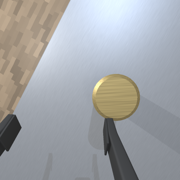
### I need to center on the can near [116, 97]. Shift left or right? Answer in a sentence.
The can near [116, 97] lies to the gripper's right.

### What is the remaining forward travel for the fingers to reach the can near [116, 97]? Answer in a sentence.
Along the tool axis, the can near [116, 97] sits beyond the tool tip by 2.6 centimetres.

